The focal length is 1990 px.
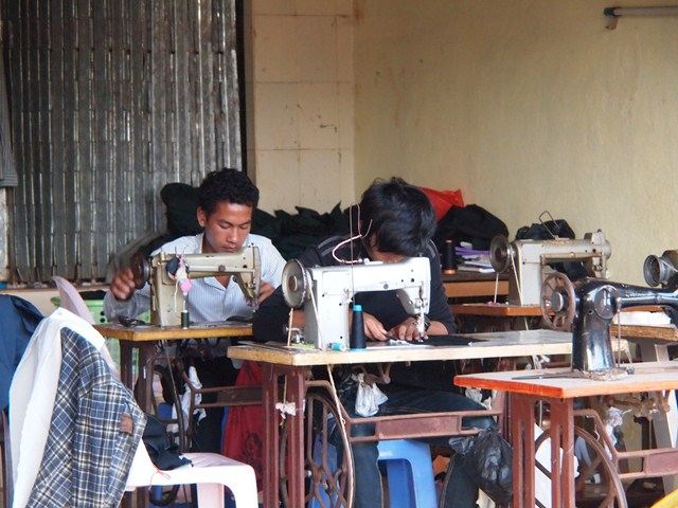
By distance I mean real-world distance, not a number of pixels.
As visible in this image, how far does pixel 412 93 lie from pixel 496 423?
5.23 m

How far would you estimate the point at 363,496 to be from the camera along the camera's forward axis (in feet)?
19.5

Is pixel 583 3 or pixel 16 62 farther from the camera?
pixel 16 62

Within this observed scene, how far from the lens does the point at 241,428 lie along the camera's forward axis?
7116 millimetres

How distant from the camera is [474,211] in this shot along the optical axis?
32.9 ft

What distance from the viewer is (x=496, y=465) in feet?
19.0

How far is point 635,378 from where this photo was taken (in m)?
4.89

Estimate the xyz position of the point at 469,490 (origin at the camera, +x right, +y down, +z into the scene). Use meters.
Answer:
(0.39, 0.71, 5.96)

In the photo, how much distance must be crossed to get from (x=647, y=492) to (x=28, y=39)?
5.34 m

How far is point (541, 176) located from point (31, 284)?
3.37 meters

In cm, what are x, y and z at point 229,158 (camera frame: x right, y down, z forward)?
(-66, -58, 1201)

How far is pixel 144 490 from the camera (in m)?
6.79

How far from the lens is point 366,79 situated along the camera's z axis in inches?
471

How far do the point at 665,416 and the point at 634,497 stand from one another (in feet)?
2.60

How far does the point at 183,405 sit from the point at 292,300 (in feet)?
4.79

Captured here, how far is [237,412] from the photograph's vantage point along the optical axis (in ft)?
23.3

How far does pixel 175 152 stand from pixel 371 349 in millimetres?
6278

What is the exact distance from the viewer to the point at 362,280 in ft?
19.7

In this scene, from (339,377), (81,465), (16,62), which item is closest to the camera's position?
(81,465)

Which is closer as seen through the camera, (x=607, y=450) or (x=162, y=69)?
(x=607, y=450)

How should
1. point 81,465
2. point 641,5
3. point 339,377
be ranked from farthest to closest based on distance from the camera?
point 641,5
point 339,377
point 81,465

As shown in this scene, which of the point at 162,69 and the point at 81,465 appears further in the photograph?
the point at 162,69

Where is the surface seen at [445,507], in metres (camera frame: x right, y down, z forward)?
(0.32, 0.77, 6.04)
